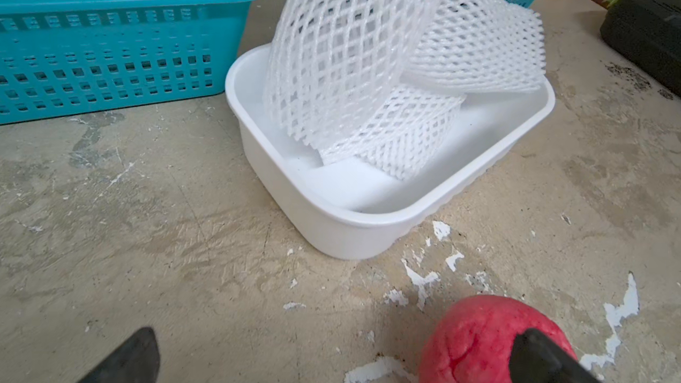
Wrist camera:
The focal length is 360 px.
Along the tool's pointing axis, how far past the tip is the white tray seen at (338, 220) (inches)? ~3.4 inches
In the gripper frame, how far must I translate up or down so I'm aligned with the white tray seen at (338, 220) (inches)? down by 1.0 inches
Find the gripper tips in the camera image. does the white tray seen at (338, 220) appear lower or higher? higher
